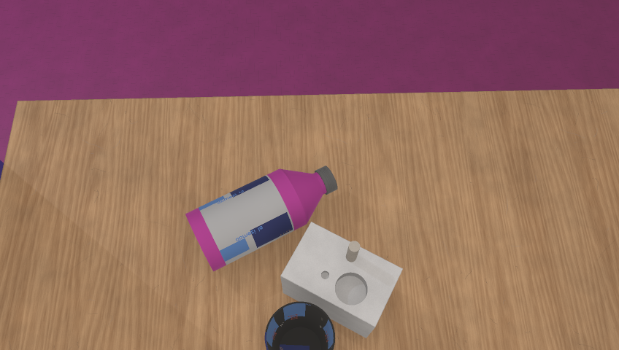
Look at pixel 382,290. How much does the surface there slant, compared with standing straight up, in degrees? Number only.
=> 90
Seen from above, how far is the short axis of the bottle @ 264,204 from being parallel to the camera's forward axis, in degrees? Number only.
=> 28
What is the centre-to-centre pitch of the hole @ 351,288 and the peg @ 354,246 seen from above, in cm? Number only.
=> 3.1
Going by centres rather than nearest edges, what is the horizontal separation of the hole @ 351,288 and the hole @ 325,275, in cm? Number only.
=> 2.8
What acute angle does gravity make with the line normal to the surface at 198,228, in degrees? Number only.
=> 3
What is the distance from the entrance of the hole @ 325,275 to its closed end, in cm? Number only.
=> 0.5
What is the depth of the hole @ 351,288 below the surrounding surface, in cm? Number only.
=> 1.3
